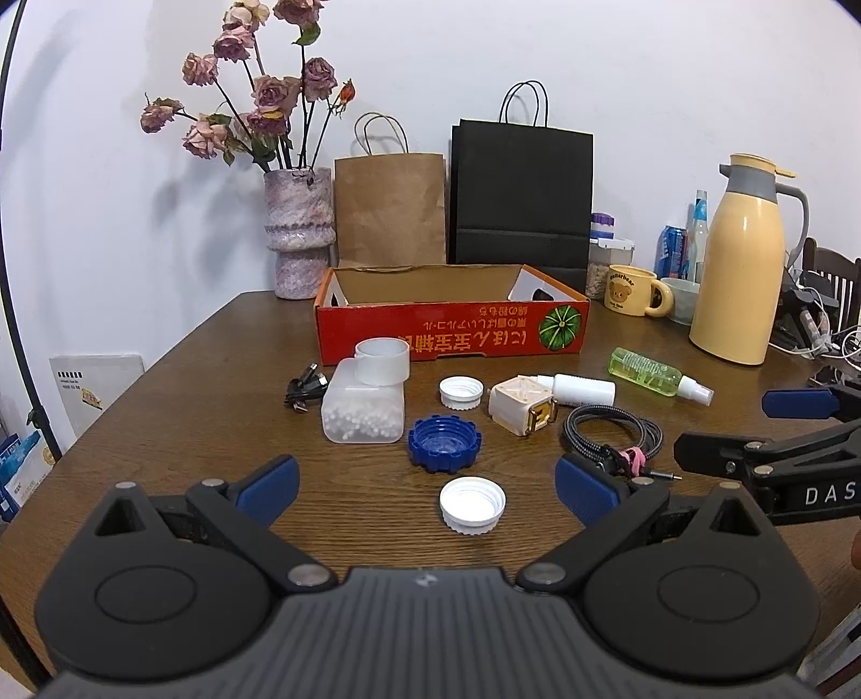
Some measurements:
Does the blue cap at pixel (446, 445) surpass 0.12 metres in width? No
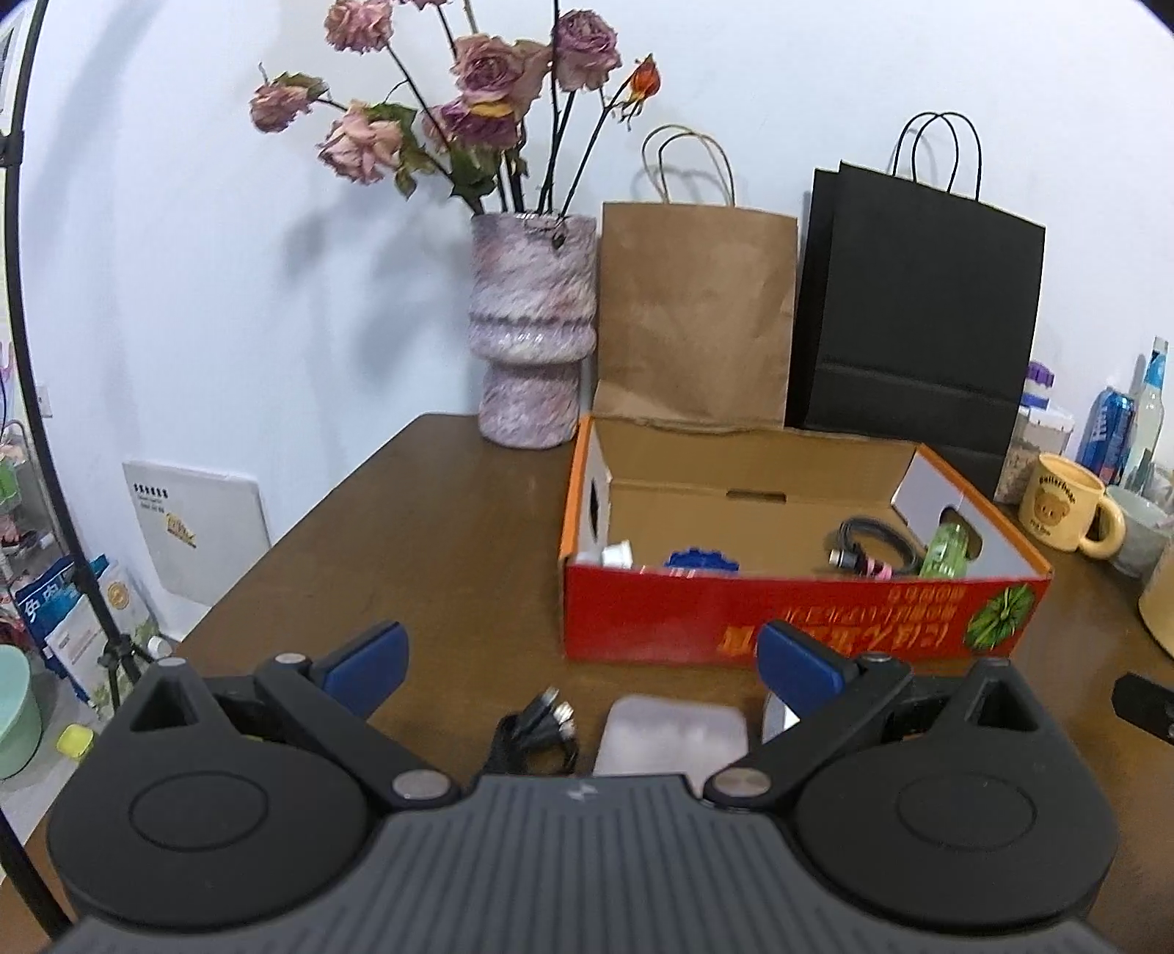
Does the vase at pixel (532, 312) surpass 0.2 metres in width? No
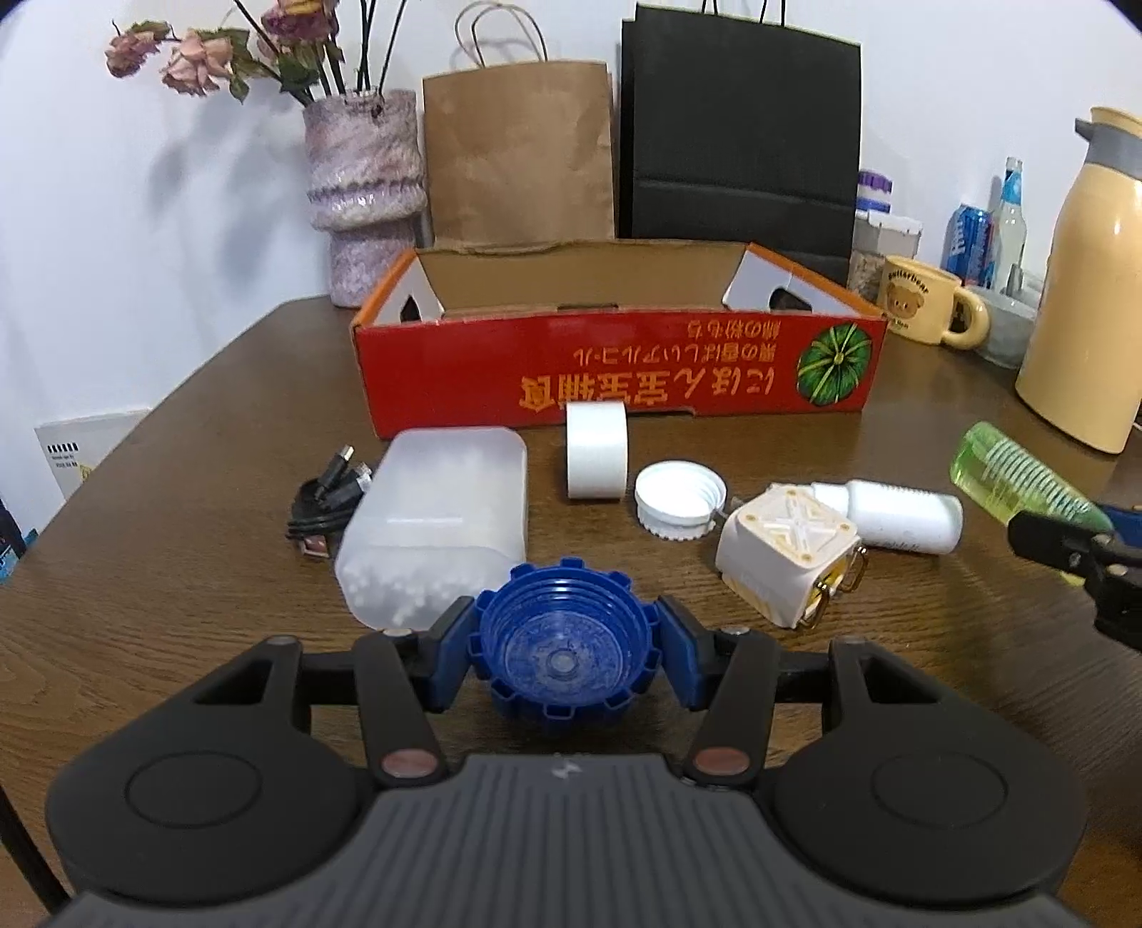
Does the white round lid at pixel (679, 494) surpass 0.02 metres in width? Yes
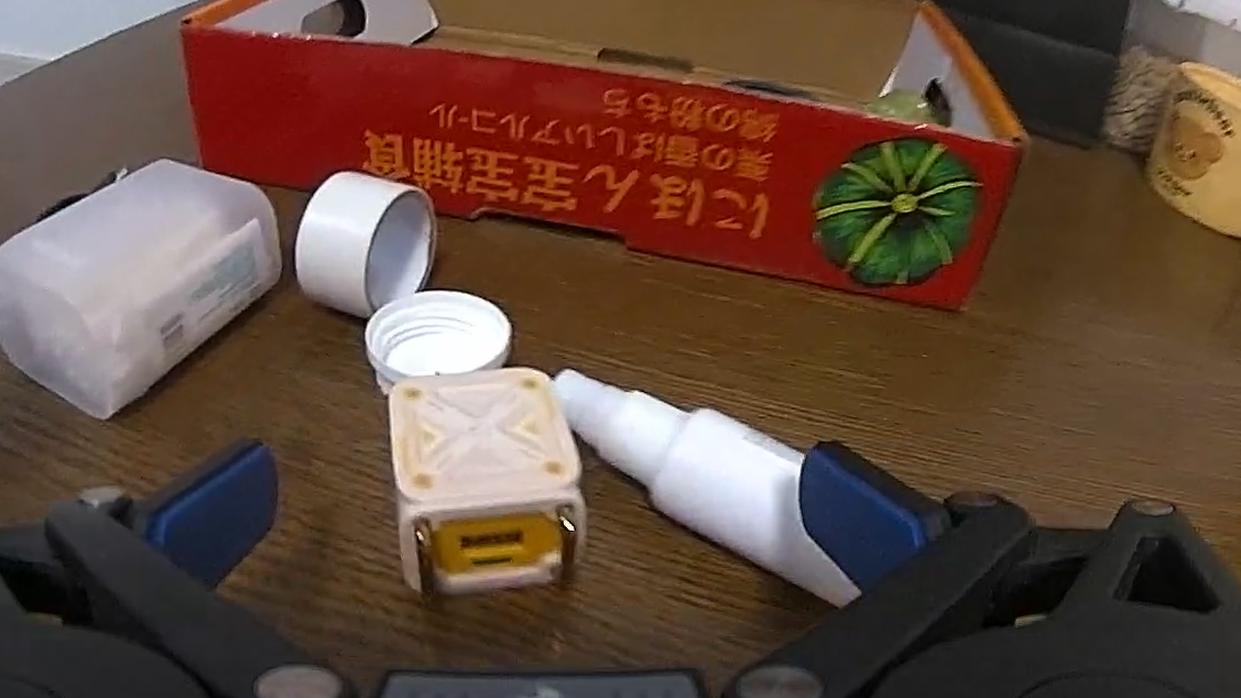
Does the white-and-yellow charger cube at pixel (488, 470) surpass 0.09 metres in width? No
